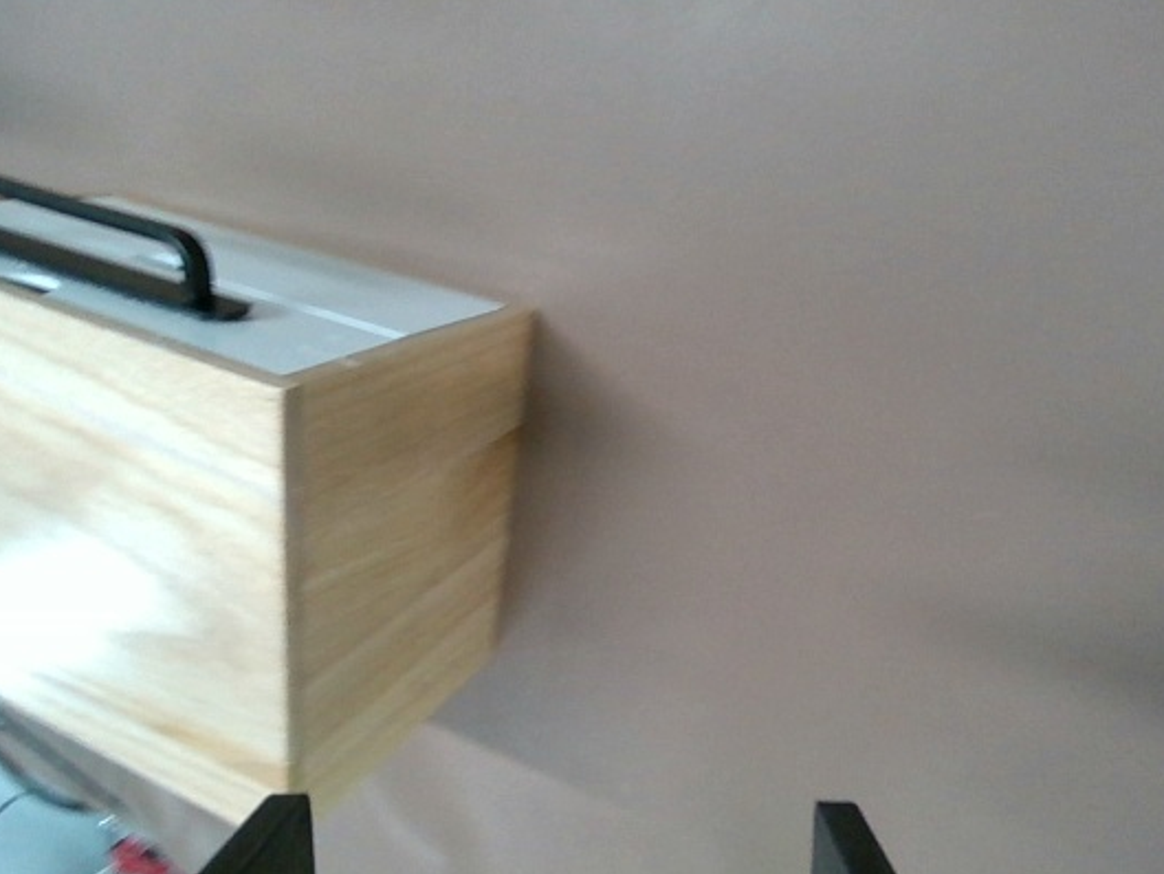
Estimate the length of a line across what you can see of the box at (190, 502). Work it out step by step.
Actual span ≈ 32.6 cm
Opposite edges: (139, 773), (241, 235)
Span in the image = √((241 - 139)² + (773 - 235)²) = 548 px
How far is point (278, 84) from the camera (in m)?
0.520
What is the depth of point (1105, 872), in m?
0.493
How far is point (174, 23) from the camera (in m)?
0.533
